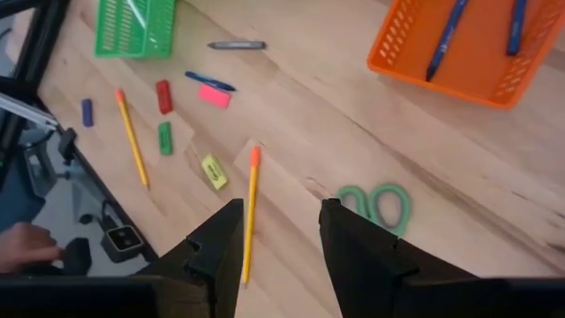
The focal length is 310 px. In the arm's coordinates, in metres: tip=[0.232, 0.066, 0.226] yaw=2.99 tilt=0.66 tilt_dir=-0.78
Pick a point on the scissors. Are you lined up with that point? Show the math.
Scissors: pixel (368, 205)
Going straight down, the gripper lands at: (393, 178)
Offset right in the picture ~ -0.024 m
Offset up in the picture ~ -0.029 m
Picture right, in the arm's axes = (cos(yaw), sin(yaw)) = (cos(2.99), sin(2.99)) = (-0.989, 0.151)
Picture up, in the arm's axes = (-sin(yaw), cos(yaw)) = (-0.151, -0.989)
Move = offset right * picture right + offset up * picture up = -0.024 * (-0.989, 0.151) + (-0.029) * (-0.151, -0.989) = (0.028, 0.025) m
New position = tip + move = (0.232, 0.066) + (0.028, 0.025) = (0.260, 0.091) m
Distance to move = sqrt(0.028**2 + 0.025**2) = 0.038 m
Lined up (within 0.02 m)? 0.038 >= 0.02, so no
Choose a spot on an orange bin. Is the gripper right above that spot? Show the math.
Orange bin: pixel (485, 76)
Going straight down, the gripper lands at: (393, 178)
Offset right in the picture ~ 0.076 m
Offset up in the picture ~ 0.092 m
Picture right, in the arm's axes = (cos(yaw), sin(yaw)) = (cos(2.99), sin(2.99)) = (-0.989, 0.151)
Picture up, in the arm's axes = (-sin(yaw), cos(yaw)) = (-0.151, -0.989)
Move = offset right * picture right + offset up * picture up = 0.076 * (-0.989, 0.151) + 0.092 * (-0.151, -0.989) = (-0.089, -0.080) m
New position = tip + move = (0.232, 0.066) + (-0.089, -0.080) = (0.143, -0.014) m
Distance to move = sqrt((-0.089)**2 + (-0.080)**2) = 0.120 m
Lined up (within 0.02 m)? 0.120 >= 0.02, so no
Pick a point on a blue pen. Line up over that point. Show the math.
Blue pen: pixel (451, 22)
Going straight down, the gripper lands at: (393, 178)
Offset right in the picture ~ 0.051 m
Offset up in the picture ~ 0.143 m
Picture right, in the arm's axes = (cos(yaw), sin(yaw)) = (cos(2.99), sin(2.99)) = (-0.989, 0.151)
Picture up, in the arm's axes = (-sin(yaw), cos(yaw)) = (-0.151, -0.989)
Move = offset right * picture right + offset up * picture up = 0.051 * (-0.989, 0.151) + 0.143 * (-0.151, -0.989) = (-0.072, -0.134) m
New position = tip + move = (0.232, 0.066) + (-0.072, -0.134) = (0.160, -0.068) m
Distance to move = sqrt((-0.072)**2 + (-0.134)**2) = 0.152 m
Lined up to begin with (within 0.02 m)? 0.152 >= 0.02, so no
